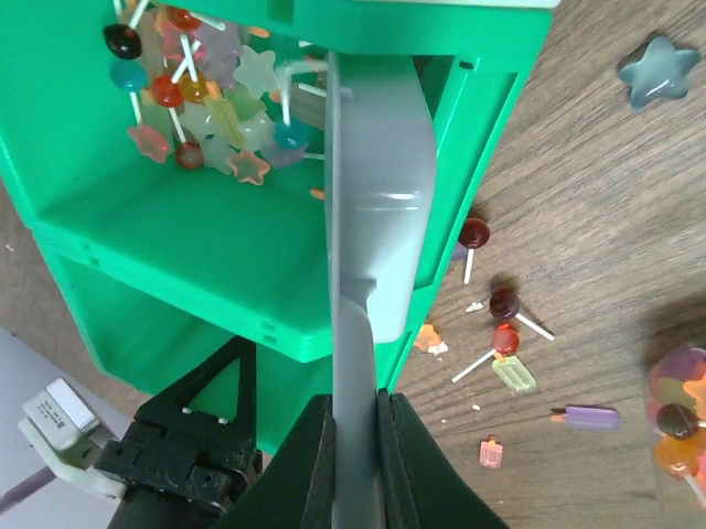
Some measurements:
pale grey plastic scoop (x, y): (x=371, y=219)
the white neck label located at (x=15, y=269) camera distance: can't see any white neck label
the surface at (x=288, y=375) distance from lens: 11.0 in
